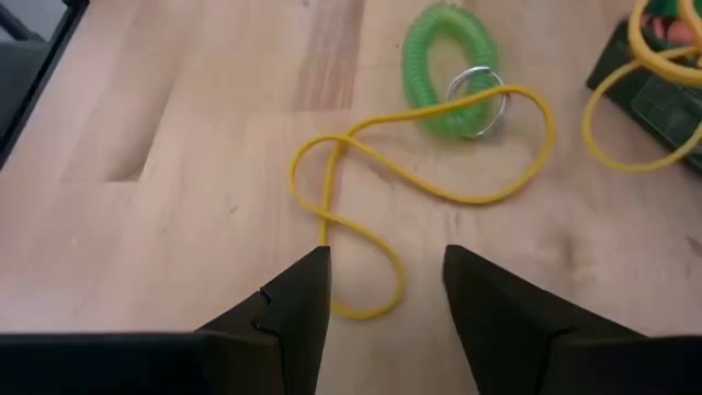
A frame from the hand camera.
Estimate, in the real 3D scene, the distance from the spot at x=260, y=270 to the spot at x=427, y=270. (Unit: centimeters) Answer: 5.7cm
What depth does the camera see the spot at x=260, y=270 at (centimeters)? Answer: 12.4cm
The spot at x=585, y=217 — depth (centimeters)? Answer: 10.4cm
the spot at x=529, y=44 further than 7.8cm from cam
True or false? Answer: true
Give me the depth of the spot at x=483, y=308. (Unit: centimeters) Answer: 7.9cm
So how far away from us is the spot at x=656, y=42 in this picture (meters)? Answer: 0.094m
